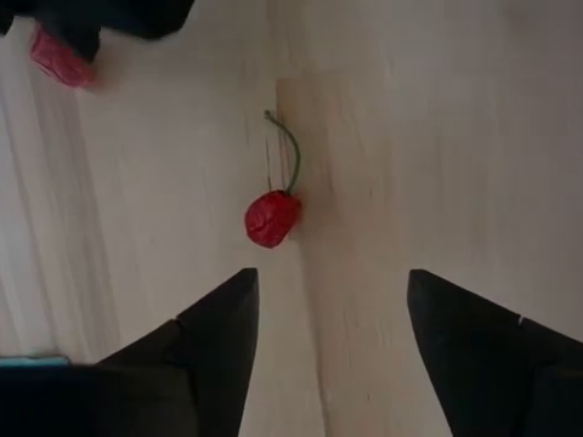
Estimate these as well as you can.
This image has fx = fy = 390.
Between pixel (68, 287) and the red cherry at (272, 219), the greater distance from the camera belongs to pixel (68, 287).
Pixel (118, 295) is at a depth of 0.223 m.
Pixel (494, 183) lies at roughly 0.160 m from the camera.
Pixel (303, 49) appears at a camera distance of 0.173 m.
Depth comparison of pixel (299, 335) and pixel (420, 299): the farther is pixel (299, 335).
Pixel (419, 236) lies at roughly 0.171 m from the camera.
